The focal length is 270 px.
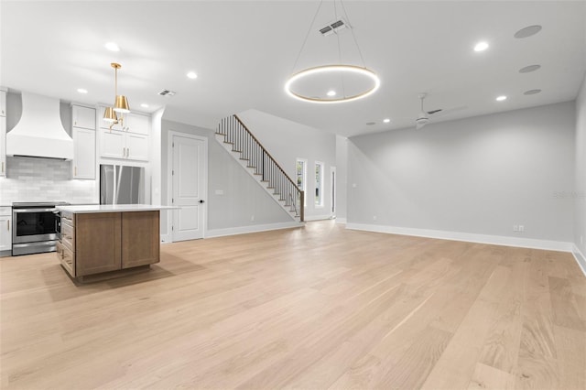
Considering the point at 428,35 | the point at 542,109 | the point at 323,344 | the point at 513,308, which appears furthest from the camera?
the point at 542,109

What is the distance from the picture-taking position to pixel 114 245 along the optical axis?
3561 millimetres

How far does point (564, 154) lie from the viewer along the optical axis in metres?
5.48

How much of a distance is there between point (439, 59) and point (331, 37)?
1687mm

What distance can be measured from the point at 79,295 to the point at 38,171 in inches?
157

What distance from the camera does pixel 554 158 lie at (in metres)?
5.59

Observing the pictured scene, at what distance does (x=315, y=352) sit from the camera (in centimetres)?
190

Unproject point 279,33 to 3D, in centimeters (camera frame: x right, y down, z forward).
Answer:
(-16, -192, 321)

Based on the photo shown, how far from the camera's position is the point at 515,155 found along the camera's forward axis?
602 centimetres

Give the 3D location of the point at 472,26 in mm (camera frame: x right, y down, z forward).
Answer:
(2030, -1906, 3047)

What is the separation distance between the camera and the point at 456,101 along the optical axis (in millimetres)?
5484

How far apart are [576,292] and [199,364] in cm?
413

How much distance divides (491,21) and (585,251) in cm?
365

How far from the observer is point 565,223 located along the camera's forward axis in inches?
216

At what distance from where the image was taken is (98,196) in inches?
235

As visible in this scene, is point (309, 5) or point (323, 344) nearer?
point (323, 344)

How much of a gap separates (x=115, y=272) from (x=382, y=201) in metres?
6.84

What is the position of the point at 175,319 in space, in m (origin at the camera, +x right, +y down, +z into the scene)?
(-1.05, 1.11, 2.41)

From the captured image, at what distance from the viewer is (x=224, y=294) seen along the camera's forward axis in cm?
302

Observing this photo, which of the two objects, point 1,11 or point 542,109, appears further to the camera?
point 542,109

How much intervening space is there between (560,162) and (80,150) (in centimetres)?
992

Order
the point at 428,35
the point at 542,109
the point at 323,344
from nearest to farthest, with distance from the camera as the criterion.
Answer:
the point at 323,344 → the point at 428,35 → the point at 542,109

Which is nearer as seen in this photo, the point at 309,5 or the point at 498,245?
the point at 309,5
